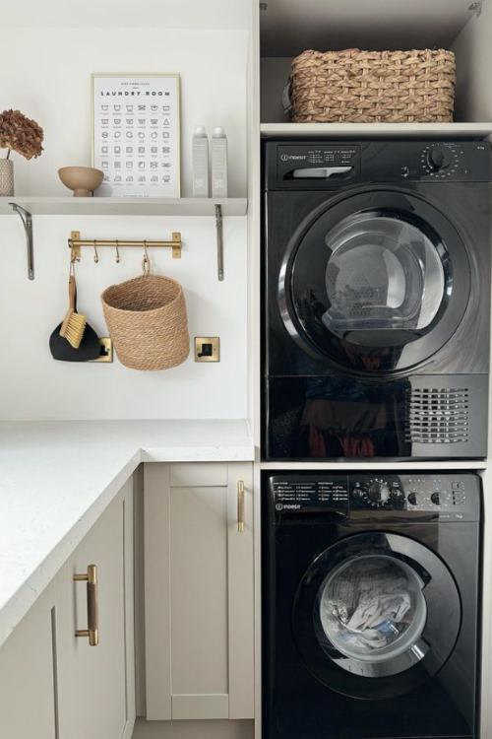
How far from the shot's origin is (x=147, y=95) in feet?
7.24

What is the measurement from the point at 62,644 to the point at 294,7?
175cm

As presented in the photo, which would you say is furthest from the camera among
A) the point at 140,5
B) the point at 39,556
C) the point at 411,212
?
the point at 140,5

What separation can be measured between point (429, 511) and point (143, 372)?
113 cm

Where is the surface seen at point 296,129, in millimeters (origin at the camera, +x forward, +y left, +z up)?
(1704, -141, 667)

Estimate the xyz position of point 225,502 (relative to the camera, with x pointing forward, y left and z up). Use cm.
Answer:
(177, 6, -38)

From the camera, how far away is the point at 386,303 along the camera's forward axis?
67.1 inches

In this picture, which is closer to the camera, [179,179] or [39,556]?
[39,556]

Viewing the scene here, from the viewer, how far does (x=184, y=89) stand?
2.22m

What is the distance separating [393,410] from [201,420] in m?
0.80

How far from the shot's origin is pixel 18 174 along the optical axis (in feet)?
7.31

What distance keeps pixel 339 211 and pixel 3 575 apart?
1.27 metres

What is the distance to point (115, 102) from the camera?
220 centimetres

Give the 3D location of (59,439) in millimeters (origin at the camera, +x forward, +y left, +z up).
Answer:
(1851, 564, -213)

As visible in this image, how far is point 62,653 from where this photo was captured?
1018mm

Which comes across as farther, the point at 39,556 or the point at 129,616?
the point at 129,616

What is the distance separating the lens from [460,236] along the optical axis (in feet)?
5.56

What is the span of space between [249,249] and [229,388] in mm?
537

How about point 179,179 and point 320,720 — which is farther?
point 179,179

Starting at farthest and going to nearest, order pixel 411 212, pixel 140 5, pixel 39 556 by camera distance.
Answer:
pixel 140 5, pixel 411 212, pixel 39 556

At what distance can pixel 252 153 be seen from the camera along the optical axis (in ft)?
5.70

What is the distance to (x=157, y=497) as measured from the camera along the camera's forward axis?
5.80 feet

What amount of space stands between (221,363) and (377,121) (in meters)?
0.98
